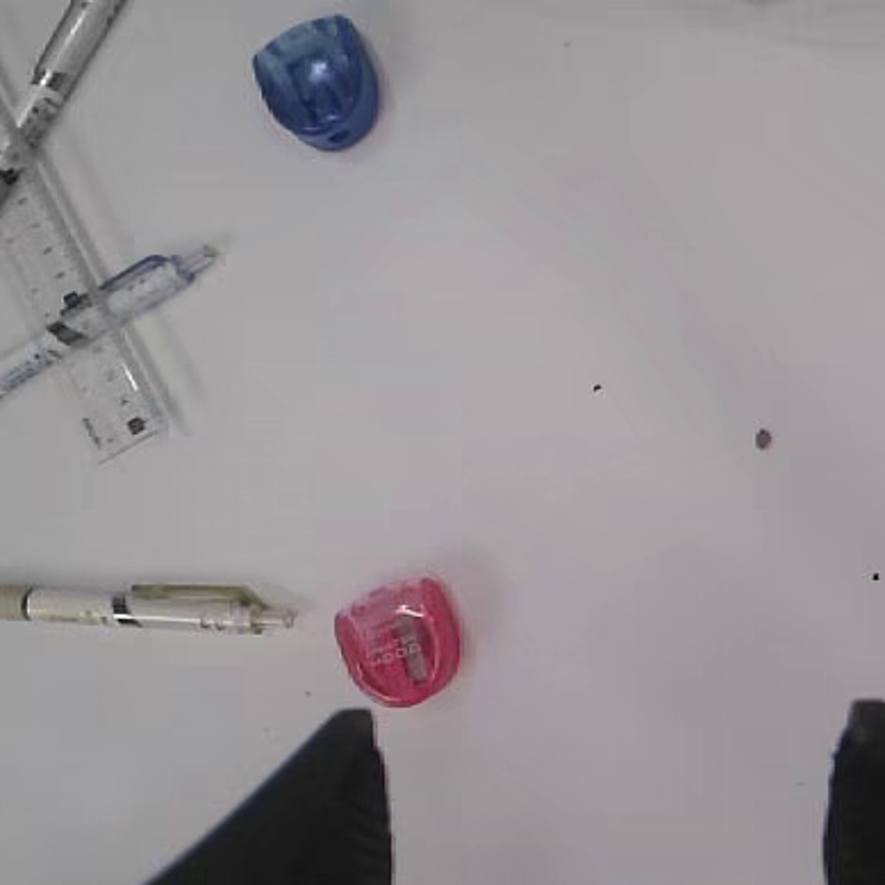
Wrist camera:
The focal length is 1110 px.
Relative to the fingertips, is the pink pencil sharpener at x=399, y=640 or the cream pen nearer? Return JSON.
=> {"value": "pink pencil sharpener"}
State whether the blue sharpener at x=317, y=78 appears left or right of the gripper. Return JSON.
=> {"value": "left"}
What is the forward (approach-axis) distance from the jaw tips to the blue sharpener at x=317, y=78? Give it in millimeters. Return JSON.
=> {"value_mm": 305}
What vertical correction in the tool frame aligns the tool tip with the blue sharpener at x=317, y=78? Give it in millimeters. Return JSON. Positive means down.
=> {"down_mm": -47}
